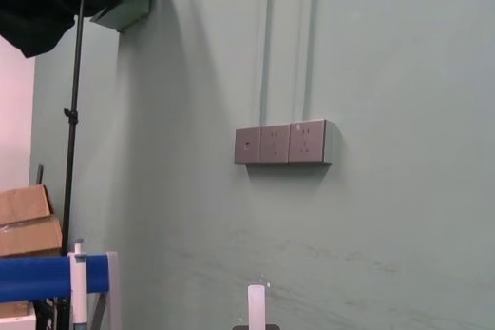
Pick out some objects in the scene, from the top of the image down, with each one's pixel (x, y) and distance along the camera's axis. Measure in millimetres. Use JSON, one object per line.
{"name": "wall power socket", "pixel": [275, 140], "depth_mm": 841}
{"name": "wall power socket", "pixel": [311, 142], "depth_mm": 770}

